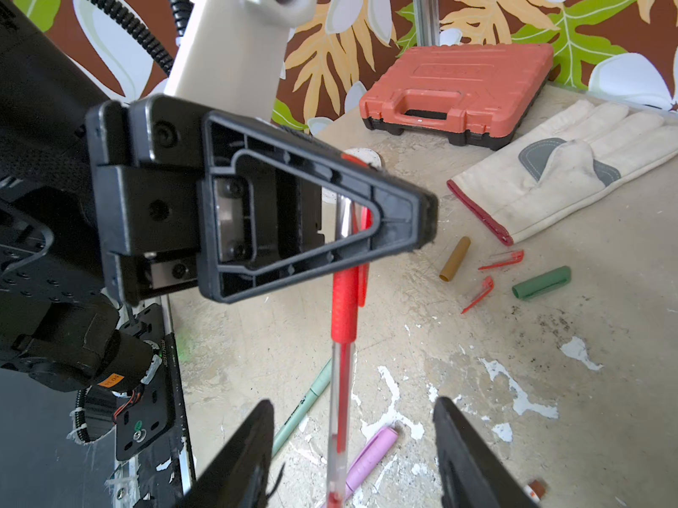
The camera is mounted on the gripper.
In the pointing direction, the distance still to close between the jaws and the pale green pen is 15.4 cm.
In the photo, the pale green pen is found to the left of the gripper.
